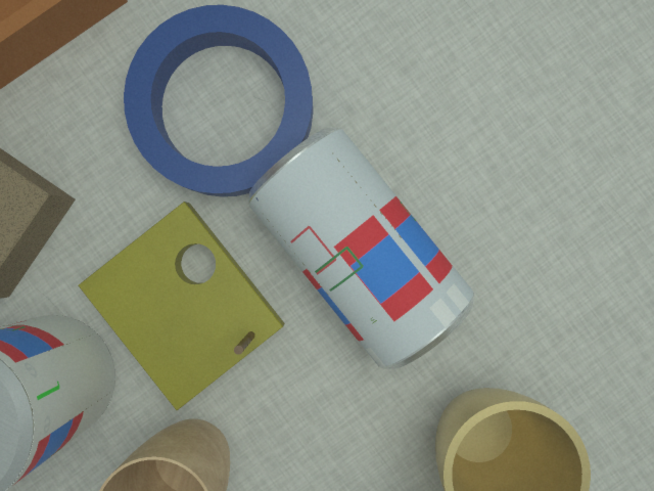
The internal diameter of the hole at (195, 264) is 2.4 cm.
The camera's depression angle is 90 degrees.
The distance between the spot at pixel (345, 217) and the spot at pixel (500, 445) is 17.4 cm.
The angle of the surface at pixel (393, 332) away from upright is 63 degrees.
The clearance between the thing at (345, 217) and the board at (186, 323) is 3.1 cm.
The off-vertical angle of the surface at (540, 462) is 10 degrees.
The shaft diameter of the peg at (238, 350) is 0.5 cm.
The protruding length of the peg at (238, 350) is 5.0 cm.
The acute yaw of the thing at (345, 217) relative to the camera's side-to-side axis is 51 degrees.
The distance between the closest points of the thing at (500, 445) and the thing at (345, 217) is 3.4 cm.
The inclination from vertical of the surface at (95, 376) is 0 degrees.
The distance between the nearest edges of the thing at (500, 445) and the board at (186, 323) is 10.2 cm.
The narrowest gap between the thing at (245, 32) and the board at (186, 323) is 0.8 cm.
